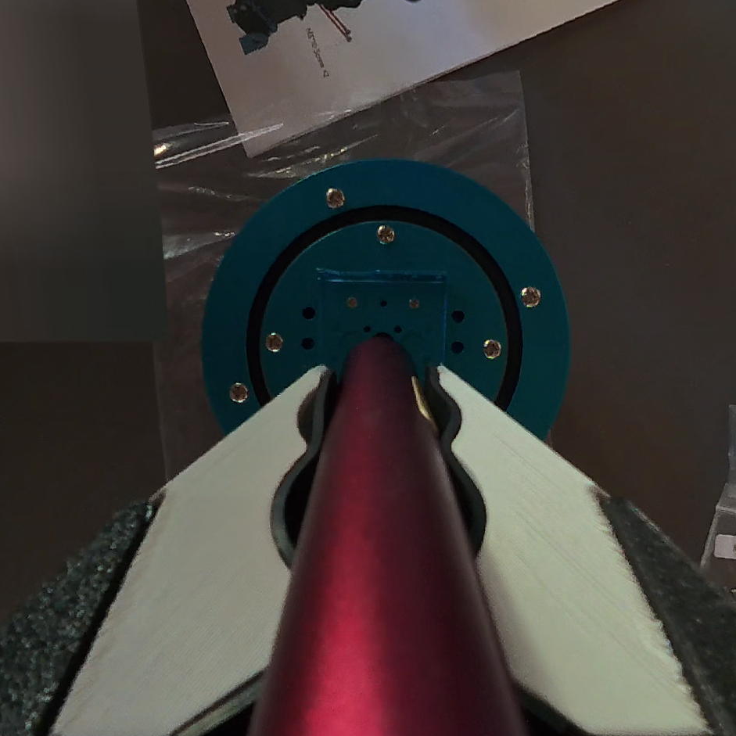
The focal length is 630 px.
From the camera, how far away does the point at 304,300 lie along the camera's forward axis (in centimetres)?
21.1

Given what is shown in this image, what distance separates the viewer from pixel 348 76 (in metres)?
0.293

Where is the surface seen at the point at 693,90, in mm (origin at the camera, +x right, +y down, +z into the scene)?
(139, -115, 278)

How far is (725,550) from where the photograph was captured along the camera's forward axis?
0.855ft

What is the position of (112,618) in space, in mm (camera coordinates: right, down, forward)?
(-31, 31, 74)

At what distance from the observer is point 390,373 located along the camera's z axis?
0.441ft

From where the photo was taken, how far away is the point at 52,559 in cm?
29.0

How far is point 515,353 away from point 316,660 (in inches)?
6.55

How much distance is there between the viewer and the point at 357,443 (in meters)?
0.093

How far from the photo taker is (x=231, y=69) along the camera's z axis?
298 mm

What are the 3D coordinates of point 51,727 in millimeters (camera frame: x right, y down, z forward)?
(-32, 37, 61)

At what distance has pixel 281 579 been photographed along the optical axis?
0.078 meters

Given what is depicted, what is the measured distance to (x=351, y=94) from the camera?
0.959ft
